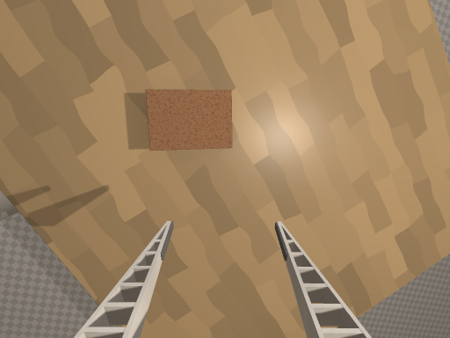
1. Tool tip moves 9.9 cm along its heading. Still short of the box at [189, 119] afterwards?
yep
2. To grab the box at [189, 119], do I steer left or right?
left
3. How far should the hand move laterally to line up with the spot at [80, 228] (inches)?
left: 10.2 in
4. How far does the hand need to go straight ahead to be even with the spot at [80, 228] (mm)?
about 187 mm
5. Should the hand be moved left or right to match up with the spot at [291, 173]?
right
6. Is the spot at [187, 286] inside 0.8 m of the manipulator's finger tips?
yep
